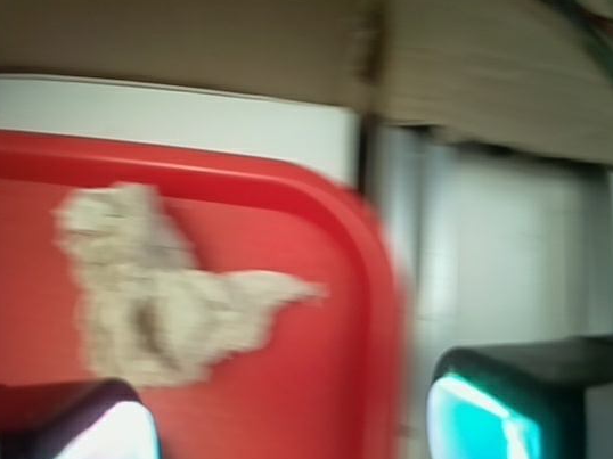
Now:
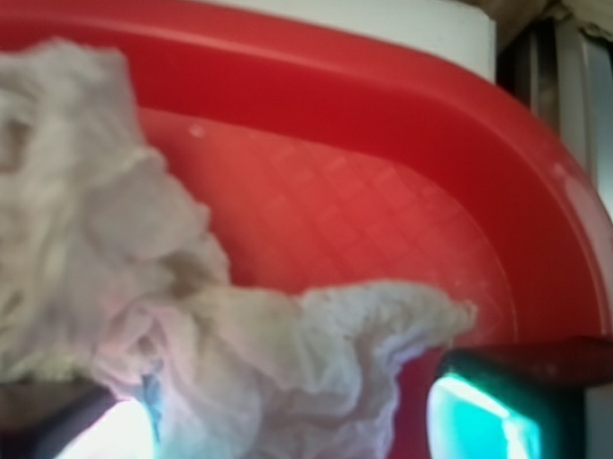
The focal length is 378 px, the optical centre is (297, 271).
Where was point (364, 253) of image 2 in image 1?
[268, 257]
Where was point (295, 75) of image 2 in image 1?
[229, 181]
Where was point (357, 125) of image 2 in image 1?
[261, 198]
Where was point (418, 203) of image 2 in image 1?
[295, 232]
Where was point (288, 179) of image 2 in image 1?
[232, 224]
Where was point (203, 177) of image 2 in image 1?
[193, 225]
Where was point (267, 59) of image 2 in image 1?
[216, 176]
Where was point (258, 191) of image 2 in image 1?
[218, 231]
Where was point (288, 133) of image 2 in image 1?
[232, 203]
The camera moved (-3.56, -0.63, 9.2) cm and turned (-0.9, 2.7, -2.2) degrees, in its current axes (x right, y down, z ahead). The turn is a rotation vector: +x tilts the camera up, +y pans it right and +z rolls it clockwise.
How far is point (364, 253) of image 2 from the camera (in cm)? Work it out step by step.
Same point in image 1: (268, 257)
Lens distortion: small
Corrected for the turn = (268, 257) rotated by (0.9, -2.7, 2.2) degrees = (251, 250)
Parallax in x = 251 - 364 = -113 px
Pixels from centre = 251 - 297 = -46 px
Depth = (focal length × move right - pixels from centre × move ahead) / parallax = (378 × (-3.56) - (-46) × 9.2) / (-113) = (-1345.68 - (-423.2)) / (-113) = -922.48 / (-113) = 8.2 cm
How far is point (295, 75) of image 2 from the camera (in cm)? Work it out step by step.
Same point in image 1: (229, 181)
Lens distortion: small
Corrected for the turn = (229, 181) rotated by (0.9, -2.7, 2.2) degrees = (214, 171)
Parallax in y = 171 - 75 = 96 px
Pixels from centre = 171 - 271 = -100 px
Depth = (focal length × move down - pixels from centre × move ahead) / parallax = (378 × (-0.63) - (-100) × 9.2) / 96 = (-238.14 - (-920)) / 96 = 681.86 / 96 = 7.1 cm
